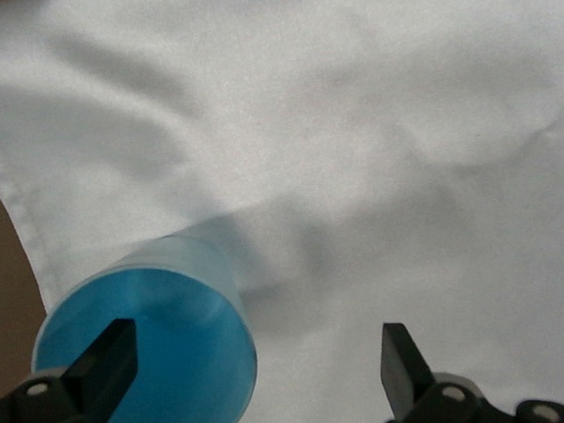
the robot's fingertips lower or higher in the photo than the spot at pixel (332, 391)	higher
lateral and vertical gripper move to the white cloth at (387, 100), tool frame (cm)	right 6.2, up 10.0
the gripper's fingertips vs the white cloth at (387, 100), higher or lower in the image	lower
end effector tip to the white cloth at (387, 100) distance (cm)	13.2
